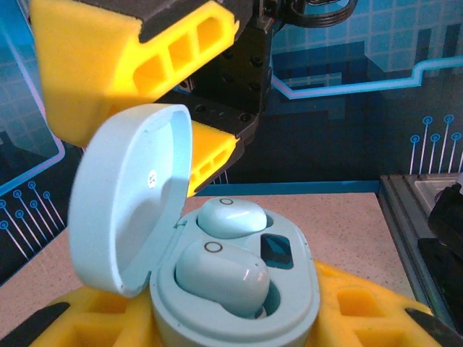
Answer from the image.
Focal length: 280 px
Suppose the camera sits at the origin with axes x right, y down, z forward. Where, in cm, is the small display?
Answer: [1.2, 1.9, 7.3]
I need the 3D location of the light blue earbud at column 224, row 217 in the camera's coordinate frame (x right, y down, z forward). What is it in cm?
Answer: [-0.2, 1.3, 8.1]
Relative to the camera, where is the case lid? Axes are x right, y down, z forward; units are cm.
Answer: [-2.3, 0.3, 6.5]
